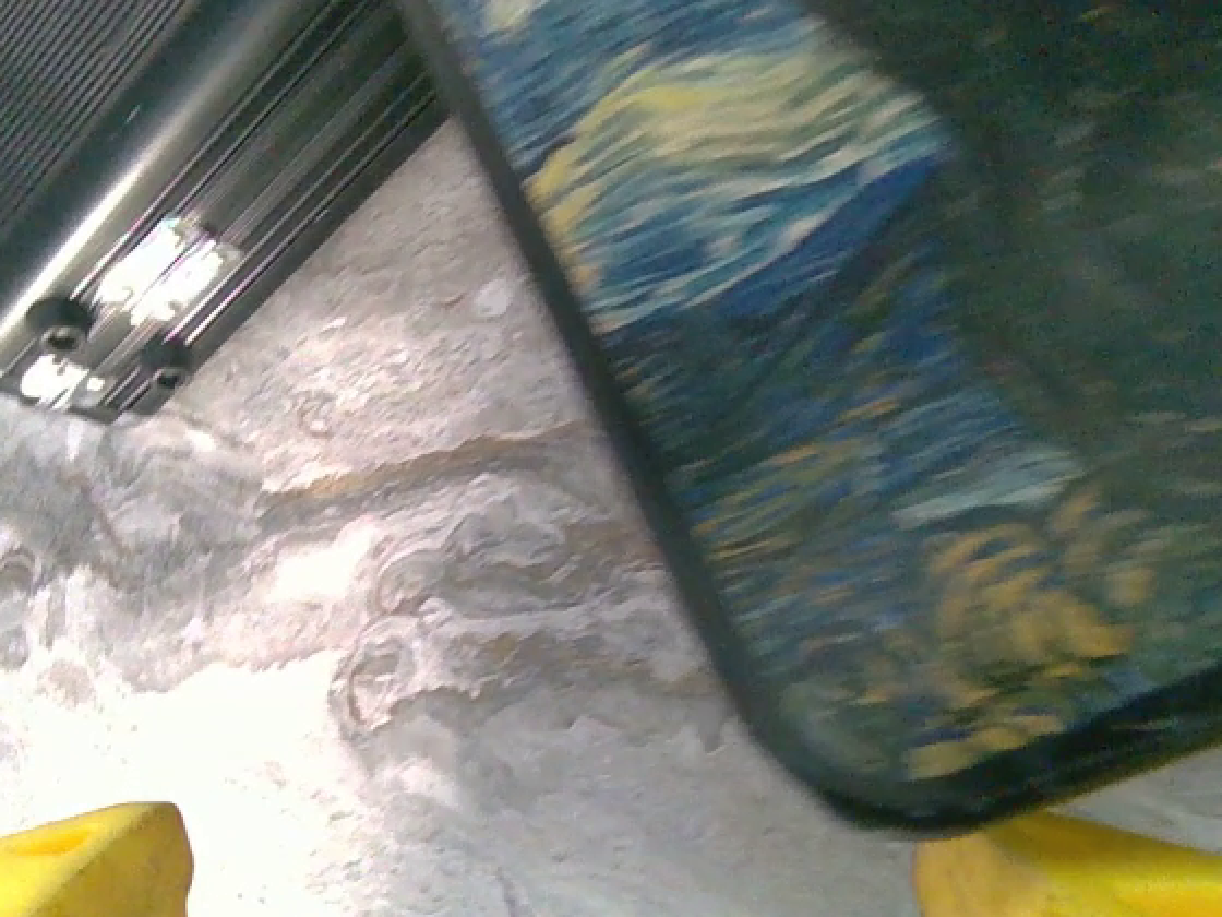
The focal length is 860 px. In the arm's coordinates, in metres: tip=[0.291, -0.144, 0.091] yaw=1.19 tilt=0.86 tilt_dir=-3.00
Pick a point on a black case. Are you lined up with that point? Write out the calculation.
Black case: at (134, 164)
Going straight down, the gripper lands at: (754, 812)
Error right in the picture ~ -0.114 m
Error up in the picture ~ 0.140 m
Picture right, in the arm's axes = (cos(yaw), sin(yaw)) = (cos(1.19), sin(1.19)) = (0.372, 0.928)
Picture up, in the arm's axes = (-sin(yaw), cos(yaw)) = (-0.928, 0.372)
Move = error right * picture right + error up * picture up = -0.114 * (0.372, 0.928) + 0.140 * (-0.928, 0.372) = (-0.172, -0.054) m
Target = tip + move = (0.291, -0.144) + (-0.172, -0.054) = (0.119, -0.198) m
Distance to move = sqrt((-0.172)**2 + (-0.054)**2) = 0.180 m
Lined up (within 0.02 m)? 0.180 >= 0.02, so no
